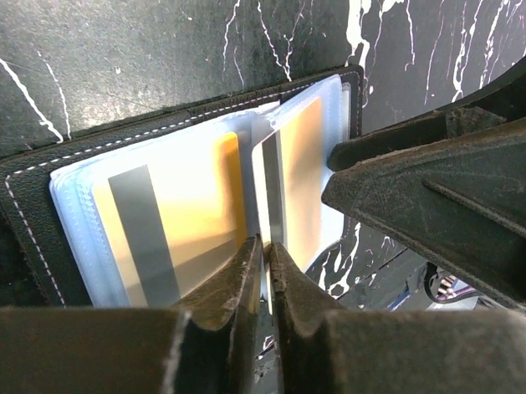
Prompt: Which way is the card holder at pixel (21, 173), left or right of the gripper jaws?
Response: left

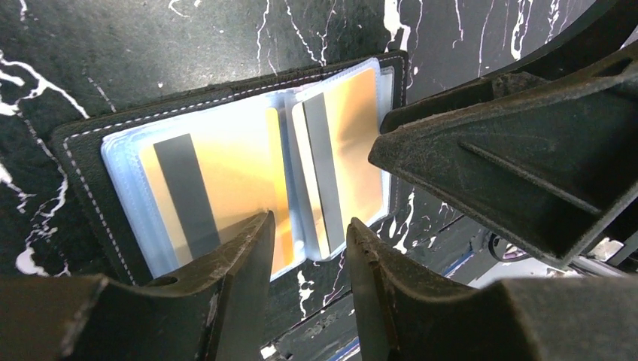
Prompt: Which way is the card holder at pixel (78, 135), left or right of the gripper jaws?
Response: left

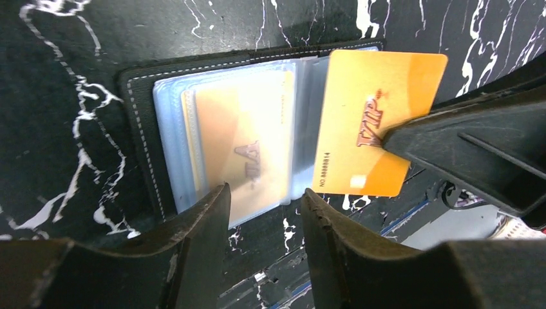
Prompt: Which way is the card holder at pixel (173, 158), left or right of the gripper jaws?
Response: left

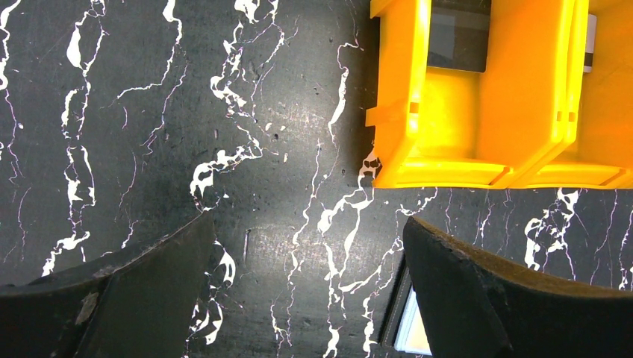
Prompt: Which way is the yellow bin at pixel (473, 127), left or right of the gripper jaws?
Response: right

